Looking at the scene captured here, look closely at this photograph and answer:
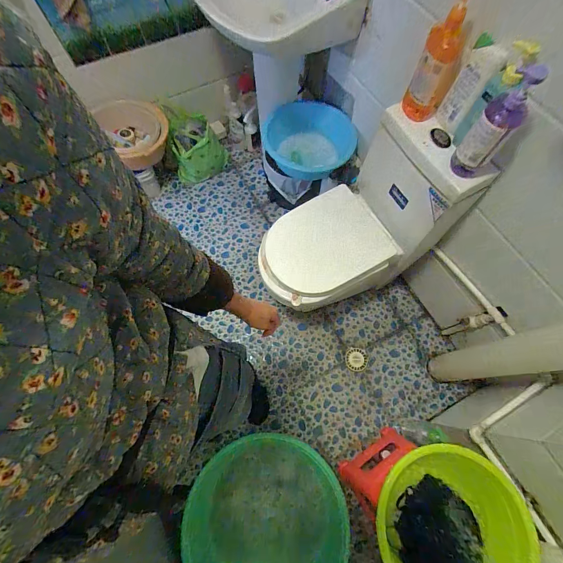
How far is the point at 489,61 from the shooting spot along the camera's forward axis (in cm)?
72.0

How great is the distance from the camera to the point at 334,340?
4.704 ft

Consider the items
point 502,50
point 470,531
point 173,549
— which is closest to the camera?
point 502,50

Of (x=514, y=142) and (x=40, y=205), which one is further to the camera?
(x=514, y=142)

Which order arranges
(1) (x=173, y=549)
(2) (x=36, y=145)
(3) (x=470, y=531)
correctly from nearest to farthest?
(2) (x=36, y=145) < (3) (x=470, y=531) < (1) (x=173, y=549)

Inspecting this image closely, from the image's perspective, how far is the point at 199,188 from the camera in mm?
1750

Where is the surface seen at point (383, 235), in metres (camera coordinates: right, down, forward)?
(0.375, -0.171, 1.115)

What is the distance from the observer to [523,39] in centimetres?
66.7

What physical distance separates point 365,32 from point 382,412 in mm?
1488

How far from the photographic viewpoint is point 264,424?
1.27m

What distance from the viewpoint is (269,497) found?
45.80 inches

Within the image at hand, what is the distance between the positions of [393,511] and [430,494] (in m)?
0.12

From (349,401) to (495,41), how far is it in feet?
4.19

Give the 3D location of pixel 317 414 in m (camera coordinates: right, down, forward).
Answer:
(0.154, 0.571, 1.299)

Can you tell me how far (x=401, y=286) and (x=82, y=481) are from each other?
149.6 centimetres

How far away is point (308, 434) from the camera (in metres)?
1.27

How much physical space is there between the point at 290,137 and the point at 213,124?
59.4 cm

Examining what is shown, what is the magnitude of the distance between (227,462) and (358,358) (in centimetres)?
71.2

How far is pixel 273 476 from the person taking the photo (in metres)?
1.19

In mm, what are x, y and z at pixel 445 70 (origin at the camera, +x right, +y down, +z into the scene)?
(431, -557, 795)

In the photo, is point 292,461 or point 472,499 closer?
point 472,499

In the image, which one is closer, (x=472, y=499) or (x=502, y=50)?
(x=502, y=50)

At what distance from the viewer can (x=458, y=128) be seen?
0.83m
